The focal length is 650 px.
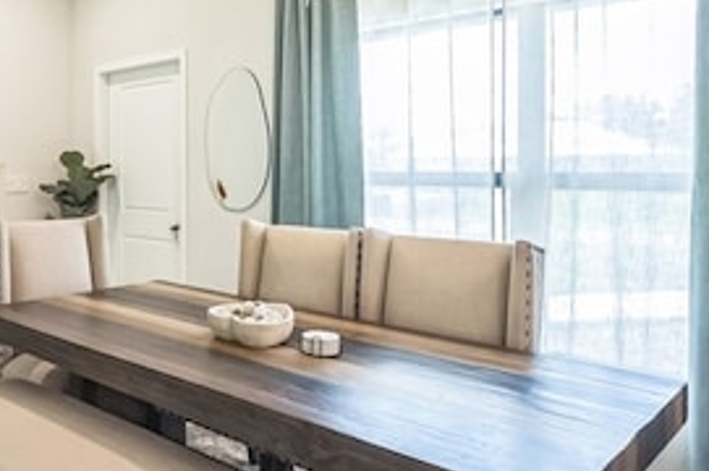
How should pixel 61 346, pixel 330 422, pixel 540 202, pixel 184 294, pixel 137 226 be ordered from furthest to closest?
pixel 137 226 → pixel 540 202 → pixel 184 294 → pixel 61 346 → pixel 330 422

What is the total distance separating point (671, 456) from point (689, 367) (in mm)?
394

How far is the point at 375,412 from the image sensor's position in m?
1.47

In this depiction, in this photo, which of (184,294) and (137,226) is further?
(137,226)

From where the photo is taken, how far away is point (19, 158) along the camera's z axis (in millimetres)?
4334

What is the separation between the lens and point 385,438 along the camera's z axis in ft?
4.38

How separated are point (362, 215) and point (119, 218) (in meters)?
2.16

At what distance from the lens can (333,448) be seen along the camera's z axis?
1.35 meters

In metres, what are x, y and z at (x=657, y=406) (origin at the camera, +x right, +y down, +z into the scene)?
(0.59, 0.35, 1.66)

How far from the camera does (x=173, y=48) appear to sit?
4014 millimetres

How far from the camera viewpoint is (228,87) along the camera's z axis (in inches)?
151

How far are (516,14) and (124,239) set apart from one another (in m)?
2.99

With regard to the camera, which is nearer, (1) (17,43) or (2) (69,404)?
(2) (69,404)

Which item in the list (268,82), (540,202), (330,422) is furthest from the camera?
(268,82)

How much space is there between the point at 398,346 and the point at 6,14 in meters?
3.87

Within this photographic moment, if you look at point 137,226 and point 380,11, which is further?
point 137,226

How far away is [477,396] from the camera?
1.64 meters

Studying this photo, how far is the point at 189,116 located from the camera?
158 inches

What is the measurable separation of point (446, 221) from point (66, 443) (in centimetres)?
199

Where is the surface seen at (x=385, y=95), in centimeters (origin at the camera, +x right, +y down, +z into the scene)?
(11, -68, 325)

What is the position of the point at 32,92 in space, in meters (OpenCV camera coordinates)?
(-2.41, -1.06, 4.38)

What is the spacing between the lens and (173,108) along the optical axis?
413cm

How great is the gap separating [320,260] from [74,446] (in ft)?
3.85
